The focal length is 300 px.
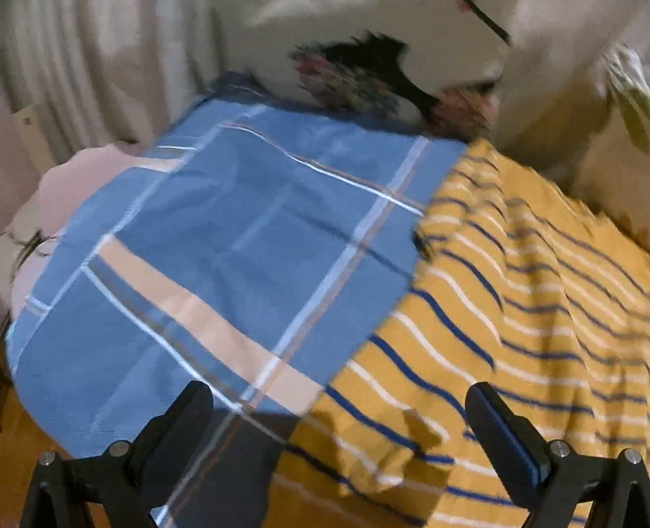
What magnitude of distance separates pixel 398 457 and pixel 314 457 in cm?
4.8

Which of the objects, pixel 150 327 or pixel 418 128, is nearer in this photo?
pixel 150 327

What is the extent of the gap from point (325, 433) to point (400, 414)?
0.045 m

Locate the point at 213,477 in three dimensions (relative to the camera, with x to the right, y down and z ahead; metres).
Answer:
(-0.074, 0.133, 0.146)

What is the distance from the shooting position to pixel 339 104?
1.185ft

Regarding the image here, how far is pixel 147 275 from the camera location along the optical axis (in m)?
0.230

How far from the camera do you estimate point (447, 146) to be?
34.4 cm

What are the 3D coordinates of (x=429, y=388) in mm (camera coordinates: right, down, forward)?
(62, 73, 159)

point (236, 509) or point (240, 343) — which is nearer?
point (236, 509)

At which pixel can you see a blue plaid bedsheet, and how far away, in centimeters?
(223, 239), 25.1 centimeters

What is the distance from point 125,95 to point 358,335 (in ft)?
2.254

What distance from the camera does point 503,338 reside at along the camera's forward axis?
0.652 feet

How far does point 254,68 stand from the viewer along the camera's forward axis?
1.187 ft

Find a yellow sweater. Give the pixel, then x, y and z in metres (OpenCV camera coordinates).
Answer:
(511, 357), at (0.142, 0.068, 0.190)

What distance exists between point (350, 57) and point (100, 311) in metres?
0.357

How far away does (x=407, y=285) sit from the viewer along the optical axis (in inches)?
9.07

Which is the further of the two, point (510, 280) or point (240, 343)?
point (510, 280)

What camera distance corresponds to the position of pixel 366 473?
0.136m

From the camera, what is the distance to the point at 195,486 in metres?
0.141
